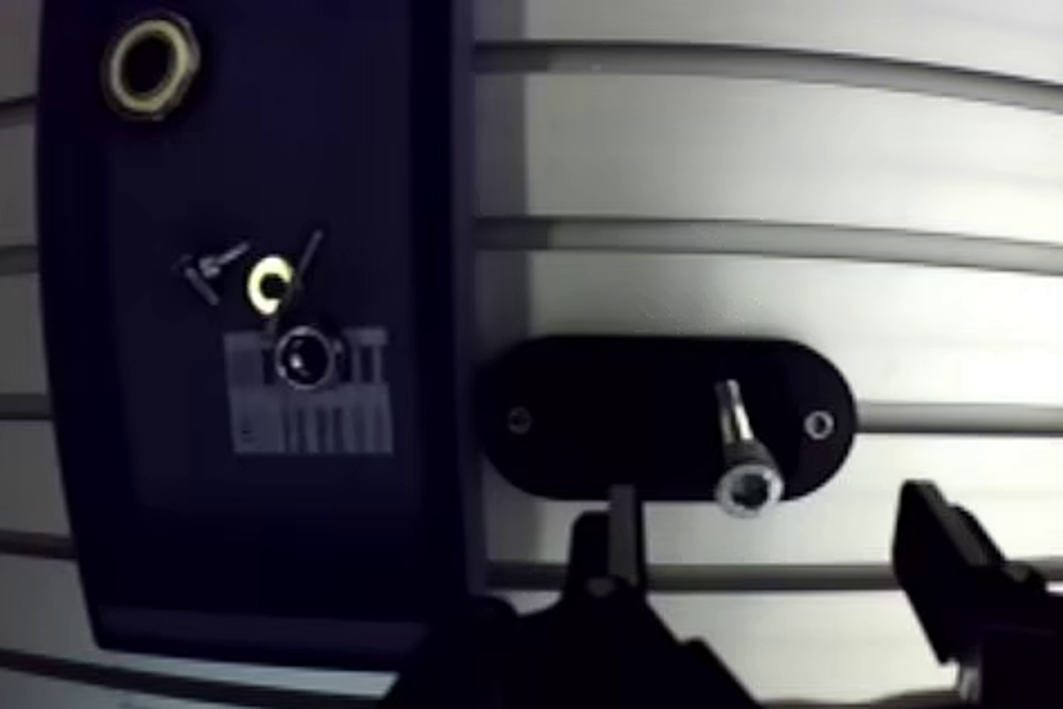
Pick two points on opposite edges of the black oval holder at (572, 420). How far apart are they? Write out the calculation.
True size ≈ 4.5 cm
Edge pixels: (664, 335), (664, 501)
Size in the image = 501 - 335 = 166 px
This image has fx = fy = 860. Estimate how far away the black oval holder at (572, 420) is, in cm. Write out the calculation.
Distance from the camera = focal length × true size / size in the image = 860 × 4.5 / 166 = 23.3 cm
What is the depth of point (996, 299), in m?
0.24
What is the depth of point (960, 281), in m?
0.23
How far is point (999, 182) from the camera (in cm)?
22.8
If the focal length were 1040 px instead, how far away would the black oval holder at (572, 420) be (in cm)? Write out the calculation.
Distance from the camera = focal length × true size / size in the image = 1040 × 4.5 / 166 = 28.2 cm
